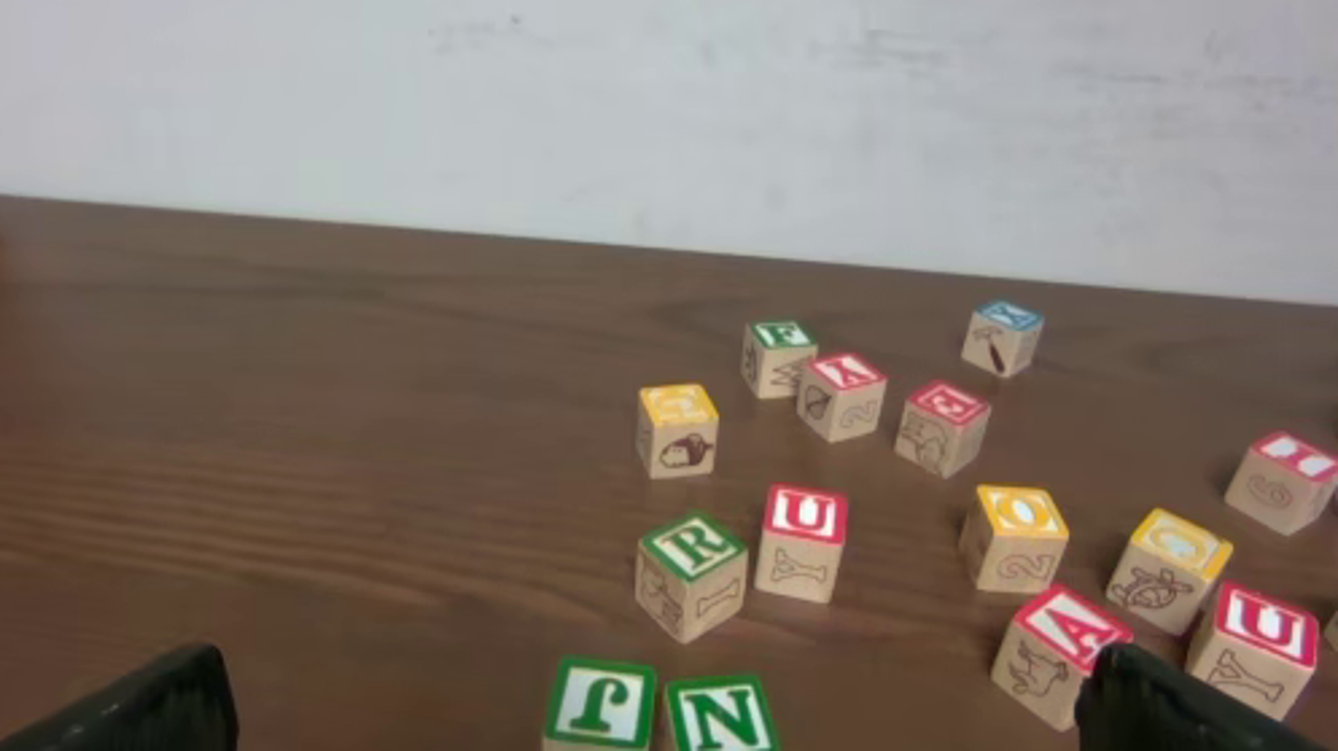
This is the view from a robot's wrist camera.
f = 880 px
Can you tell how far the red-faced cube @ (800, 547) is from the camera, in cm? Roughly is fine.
32 centimetres
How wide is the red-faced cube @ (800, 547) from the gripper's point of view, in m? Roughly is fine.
0.03 metres
